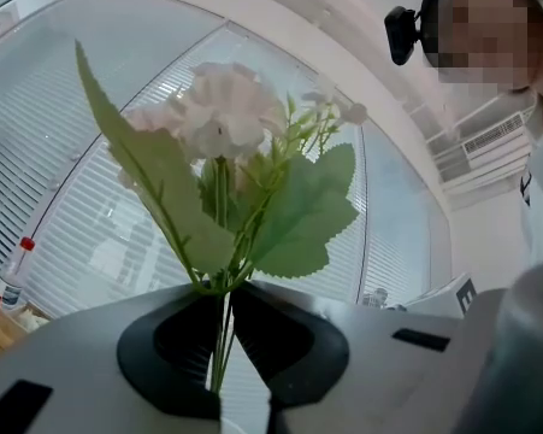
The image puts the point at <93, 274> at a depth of 30.6 centimeters.
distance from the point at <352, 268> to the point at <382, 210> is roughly 42.3 centimeters
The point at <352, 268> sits 76.9 centimeters from the camera.
